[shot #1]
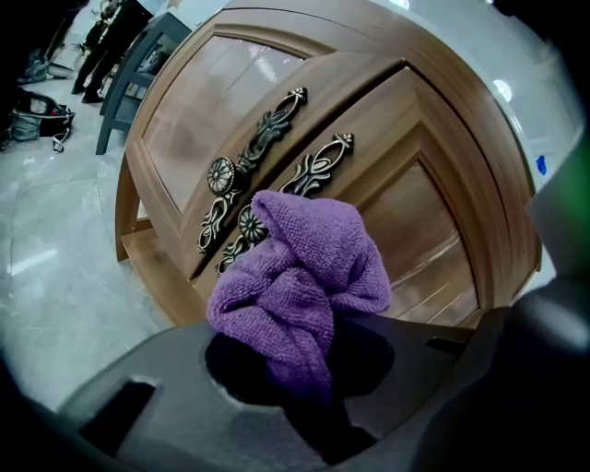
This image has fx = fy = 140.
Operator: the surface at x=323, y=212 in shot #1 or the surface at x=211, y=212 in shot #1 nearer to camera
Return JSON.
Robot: {"estimate": "surface at x=323, y=212 in shot #1"}
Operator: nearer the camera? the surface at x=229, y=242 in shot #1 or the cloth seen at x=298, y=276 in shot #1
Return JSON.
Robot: {"estimate": "cloth seen at x=298, y=276 in shot #1"}
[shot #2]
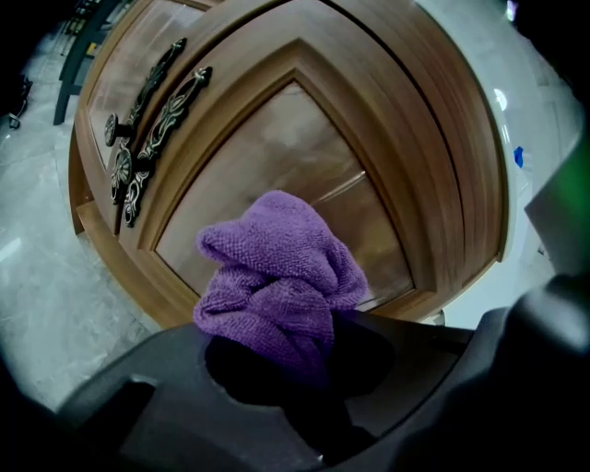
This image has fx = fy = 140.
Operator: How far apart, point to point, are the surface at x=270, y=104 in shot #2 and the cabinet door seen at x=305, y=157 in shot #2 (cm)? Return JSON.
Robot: {"estimate_cm": 3.3}
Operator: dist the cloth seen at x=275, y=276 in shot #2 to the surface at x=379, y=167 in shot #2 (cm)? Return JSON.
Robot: {"estimate_cm": 7.6}
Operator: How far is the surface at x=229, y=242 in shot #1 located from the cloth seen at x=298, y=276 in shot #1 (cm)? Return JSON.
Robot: {"estimate_cm": 6.4}
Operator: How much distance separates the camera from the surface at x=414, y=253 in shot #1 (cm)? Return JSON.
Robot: {"estimate_cm": 7.9}
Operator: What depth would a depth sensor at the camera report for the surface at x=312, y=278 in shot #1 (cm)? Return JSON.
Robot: {"estimate_cm": 7.0}
